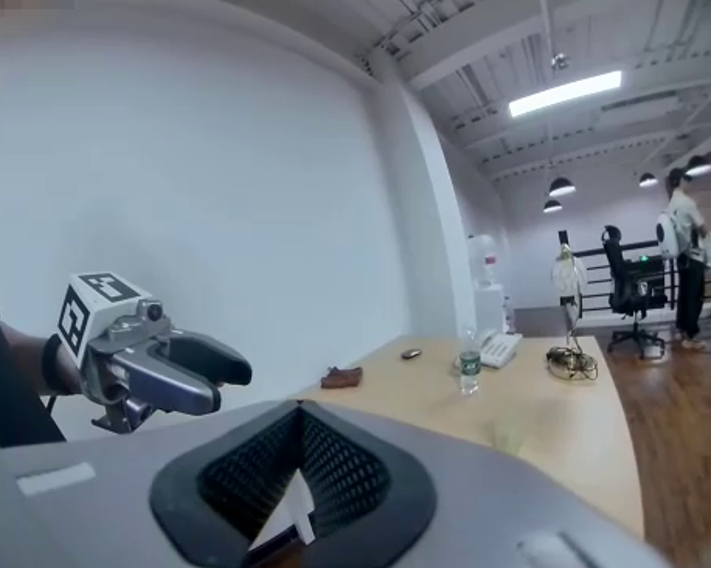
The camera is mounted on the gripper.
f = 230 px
Q1. How far is it from the surface at (238, 162) over to the surface at (232, 297)?
(a) 280 mm (b) 538 mm (c) 1032 mm (d) 146 mm
A1. (b) 538 mm

Q2. How far from the camera would you say the surface at (252, 270) is?
(a) 796 mm (b) 451 mm
A2. (a) 796 mm

Q3. If I'm looking through this camera, how far away is the surface at (232, 297)?
(a) 729 mm (b) 336 mm (c) 1582 mm
A3. (a) 729 mm

Q4. How far is the surface at (238, 162) from me, looking through this camera?
(a) 786 mm (b) 417 mm (c) 221 mm
A4. (a) 786 mm

Q5. Give me the depth of the surface at (190, 360).
(a) 310 mm (b) 189 mm (c) 511 mm (d) 841 mm
A5. (b) 189 mm

Q6. Find the distance between the surface at (404, 335) and the camera.
(a) 1034 mm (b) 2036 mm (c) 1451 mm
A6. (c) 1451 mm

